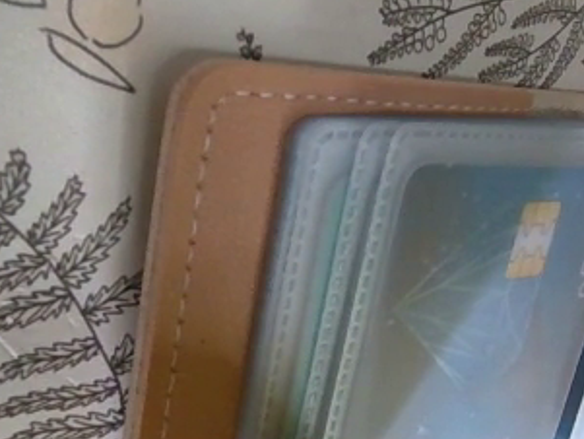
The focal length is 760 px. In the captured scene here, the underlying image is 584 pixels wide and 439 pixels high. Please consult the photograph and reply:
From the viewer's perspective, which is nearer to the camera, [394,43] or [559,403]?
[394,43]

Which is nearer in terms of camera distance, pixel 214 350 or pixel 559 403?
pixel 214 350

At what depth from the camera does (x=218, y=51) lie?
78mm

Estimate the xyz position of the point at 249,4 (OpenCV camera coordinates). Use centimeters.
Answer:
(-0.4, -2.2, 7.9)

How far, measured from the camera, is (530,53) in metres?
0.11

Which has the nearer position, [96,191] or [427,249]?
[96,191]

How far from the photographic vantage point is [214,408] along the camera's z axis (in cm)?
8.7

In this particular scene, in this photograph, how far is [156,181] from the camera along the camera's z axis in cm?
7.8

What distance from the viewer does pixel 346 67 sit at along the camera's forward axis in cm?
9.0

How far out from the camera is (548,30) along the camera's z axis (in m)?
0.11

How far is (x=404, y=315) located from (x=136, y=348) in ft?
0.12

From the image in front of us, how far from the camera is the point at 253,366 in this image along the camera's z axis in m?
0.09

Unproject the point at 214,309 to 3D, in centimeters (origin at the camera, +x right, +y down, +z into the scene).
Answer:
(-0.8, 1.0, 8.3)

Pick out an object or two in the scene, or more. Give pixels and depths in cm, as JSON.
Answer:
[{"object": "blue credit card", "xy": [495, 313], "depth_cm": 11.9}]

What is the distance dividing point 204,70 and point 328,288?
3.1cm

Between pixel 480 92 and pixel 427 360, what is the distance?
39 millimetres

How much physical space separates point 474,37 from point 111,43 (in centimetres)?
5.4

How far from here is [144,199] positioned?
78mm
